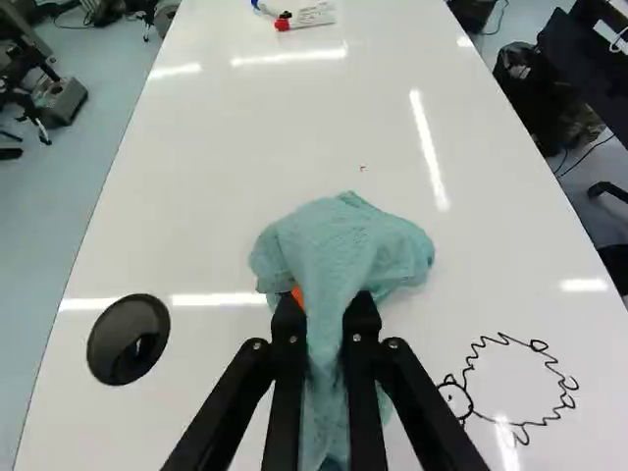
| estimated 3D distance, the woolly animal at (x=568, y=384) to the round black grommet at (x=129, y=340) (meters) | 0.411 |
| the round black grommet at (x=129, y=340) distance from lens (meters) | 0.229 |
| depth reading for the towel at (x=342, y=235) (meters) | 0.161 |
